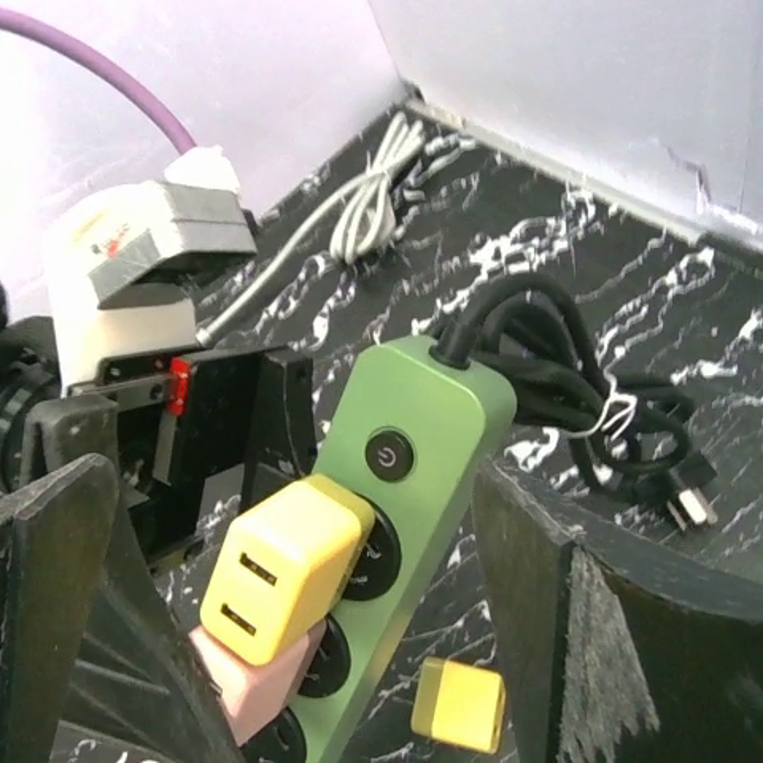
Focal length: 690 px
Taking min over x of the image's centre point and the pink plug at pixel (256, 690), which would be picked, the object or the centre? the object
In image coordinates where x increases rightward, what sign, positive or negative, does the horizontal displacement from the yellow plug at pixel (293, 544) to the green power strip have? positive
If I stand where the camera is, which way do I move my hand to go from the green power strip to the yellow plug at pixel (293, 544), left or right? left
